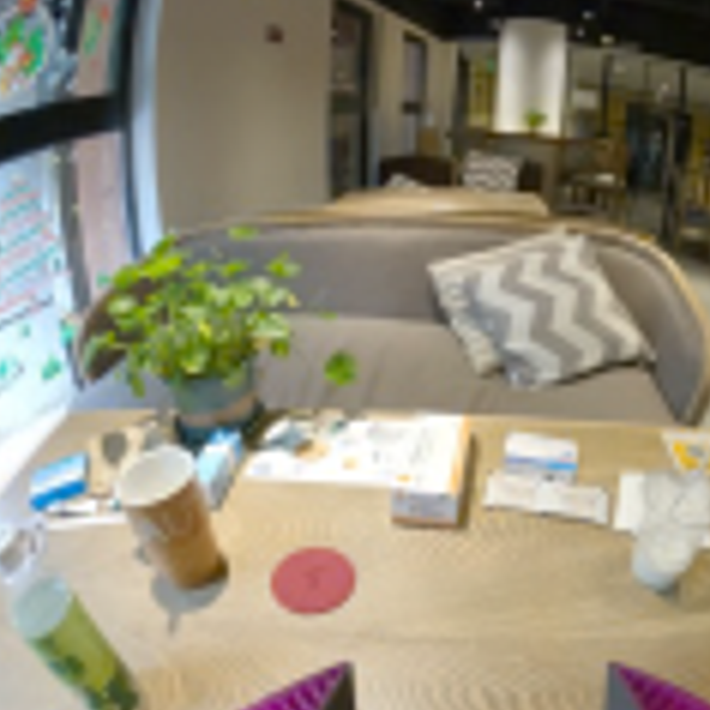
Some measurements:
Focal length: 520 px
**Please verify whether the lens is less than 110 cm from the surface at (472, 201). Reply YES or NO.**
NO.

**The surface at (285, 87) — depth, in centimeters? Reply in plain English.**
The depth of the surface at (285, 87) is 281.3 cm.

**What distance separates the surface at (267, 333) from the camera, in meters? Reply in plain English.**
The surface at (267, 333) has a depth from the camera of 0.651 m.

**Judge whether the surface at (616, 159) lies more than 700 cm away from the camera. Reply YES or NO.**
NO.

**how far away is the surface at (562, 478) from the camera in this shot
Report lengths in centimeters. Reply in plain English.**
In this image, the depth of the surface at (562, 478) is roughly 60.4 cm.

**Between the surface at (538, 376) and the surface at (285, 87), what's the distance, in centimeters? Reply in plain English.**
The straight-line distance between the surface at (538, 376) and the surface at (285, 87) is 246.1 cm.

